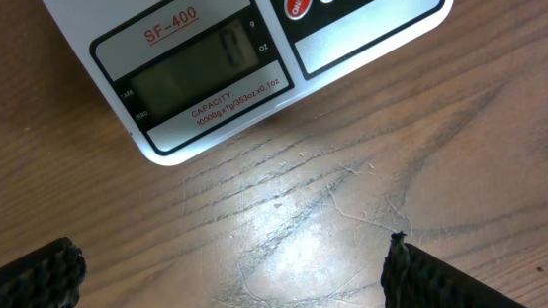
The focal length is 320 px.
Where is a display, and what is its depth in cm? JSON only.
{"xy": [184, 78], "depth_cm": 13.6}
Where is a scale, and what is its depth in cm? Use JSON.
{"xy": [206, 45], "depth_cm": 13.2}
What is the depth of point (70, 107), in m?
0.155
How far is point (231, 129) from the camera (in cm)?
14.5
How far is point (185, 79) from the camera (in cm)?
13.6
